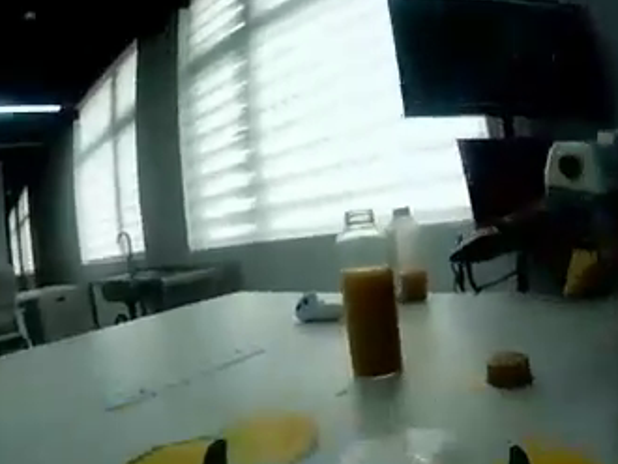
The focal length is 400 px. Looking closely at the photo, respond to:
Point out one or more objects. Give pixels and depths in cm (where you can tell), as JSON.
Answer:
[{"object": "white table", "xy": [25, 446]}, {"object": "monitor", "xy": [491, 55], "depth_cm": 89.6}, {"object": "brown cap", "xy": [508, 371], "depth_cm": 36.4}, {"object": "yellow disc", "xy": [268, 440], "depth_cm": 35.1}]

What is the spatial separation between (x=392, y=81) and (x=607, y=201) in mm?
1336

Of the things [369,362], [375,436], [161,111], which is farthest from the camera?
[161,111]

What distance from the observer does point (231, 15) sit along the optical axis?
2108 mm

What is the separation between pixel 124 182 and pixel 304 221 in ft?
6.536

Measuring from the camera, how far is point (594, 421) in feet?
0.808

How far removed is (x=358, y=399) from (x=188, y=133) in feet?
7.508

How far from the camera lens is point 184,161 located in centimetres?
242.4

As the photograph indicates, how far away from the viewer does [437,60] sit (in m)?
0.904

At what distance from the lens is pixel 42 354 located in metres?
0.785

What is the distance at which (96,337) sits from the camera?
0.900 metres

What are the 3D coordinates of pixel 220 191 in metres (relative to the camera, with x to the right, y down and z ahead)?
(-0.505, -0.233, 2.207)

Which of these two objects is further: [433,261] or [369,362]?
[433,261]

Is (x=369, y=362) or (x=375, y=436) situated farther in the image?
(x=369, y=362)

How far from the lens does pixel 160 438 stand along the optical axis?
371 mm

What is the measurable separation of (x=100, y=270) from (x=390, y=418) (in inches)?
147.96

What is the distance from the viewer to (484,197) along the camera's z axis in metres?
0.944

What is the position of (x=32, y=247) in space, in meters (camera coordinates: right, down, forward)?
(-3.632, 0.090, 4.267)
